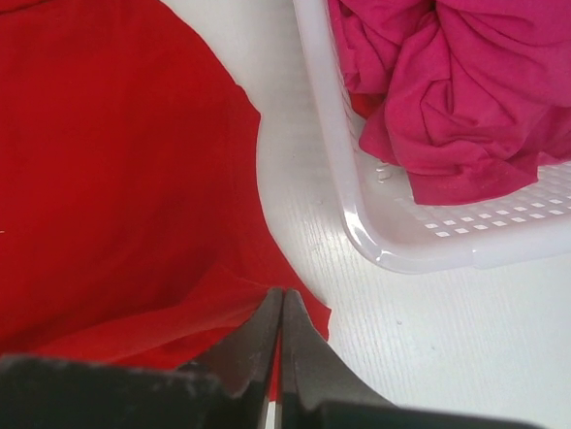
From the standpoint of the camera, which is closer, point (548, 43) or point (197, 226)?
point (548, 43)

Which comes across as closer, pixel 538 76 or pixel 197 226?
pixel 538 76

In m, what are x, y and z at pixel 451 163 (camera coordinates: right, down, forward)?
(0.110, -0.033, 0.238)

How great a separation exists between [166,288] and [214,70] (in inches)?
6.87

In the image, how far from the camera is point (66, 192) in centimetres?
28.5

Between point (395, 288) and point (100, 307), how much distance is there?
0.247 meters

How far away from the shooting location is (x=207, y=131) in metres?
0.283

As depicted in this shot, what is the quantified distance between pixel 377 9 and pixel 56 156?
0.825 feet

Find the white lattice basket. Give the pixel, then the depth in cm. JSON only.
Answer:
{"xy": [436, 245], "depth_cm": 18.9}

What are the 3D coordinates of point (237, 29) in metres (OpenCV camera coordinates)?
(-0.036, -0.141, 0.283)

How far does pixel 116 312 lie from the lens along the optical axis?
0.292m

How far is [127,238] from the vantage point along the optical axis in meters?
0.288

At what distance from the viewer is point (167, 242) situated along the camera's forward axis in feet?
0.948

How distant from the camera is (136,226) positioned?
0.943 feet

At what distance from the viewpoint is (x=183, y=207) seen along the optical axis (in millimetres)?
287

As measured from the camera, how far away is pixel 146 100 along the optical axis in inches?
11.07

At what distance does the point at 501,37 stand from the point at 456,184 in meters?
0.086
